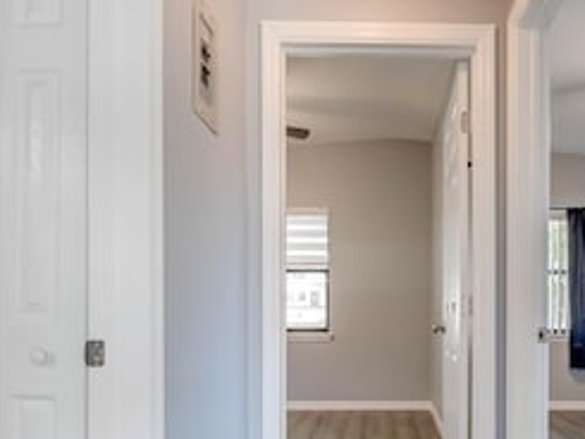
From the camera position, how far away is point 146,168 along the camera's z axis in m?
1.45

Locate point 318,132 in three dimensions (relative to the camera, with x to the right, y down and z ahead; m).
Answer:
(0.29, -0.74, 5.62)

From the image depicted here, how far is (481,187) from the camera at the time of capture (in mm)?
2283

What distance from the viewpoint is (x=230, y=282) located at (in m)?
2.17

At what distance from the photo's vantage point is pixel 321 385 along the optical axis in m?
5.84

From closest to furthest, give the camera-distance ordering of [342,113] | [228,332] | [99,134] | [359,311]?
1. [99,134]
2. [228,332]
3. [342,113]
4. [359,311]

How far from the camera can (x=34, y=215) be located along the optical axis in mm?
1579

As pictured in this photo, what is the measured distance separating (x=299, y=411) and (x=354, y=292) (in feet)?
4.23

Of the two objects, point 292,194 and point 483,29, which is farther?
point 292,194

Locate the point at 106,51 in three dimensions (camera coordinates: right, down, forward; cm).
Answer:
(-39, -35, 149)

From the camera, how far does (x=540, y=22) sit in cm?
217

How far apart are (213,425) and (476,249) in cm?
116

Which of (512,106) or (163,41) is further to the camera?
(512,106)

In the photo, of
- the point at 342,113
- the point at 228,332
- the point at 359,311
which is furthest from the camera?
the point at 359,311

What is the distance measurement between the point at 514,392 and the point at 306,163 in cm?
426

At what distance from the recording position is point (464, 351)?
240cm

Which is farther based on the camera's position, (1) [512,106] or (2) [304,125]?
(2) [304,125]

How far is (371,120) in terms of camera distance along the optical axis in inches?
204

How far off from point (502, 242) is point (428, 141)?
3.79 meters

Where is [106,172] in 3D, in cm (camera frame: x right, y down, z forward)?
(-39, -9, 145)

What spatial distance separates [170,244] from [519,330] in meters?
1.28

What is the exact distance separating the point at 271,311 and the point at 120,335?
1018mm

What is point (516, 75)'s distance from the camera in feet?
7.31
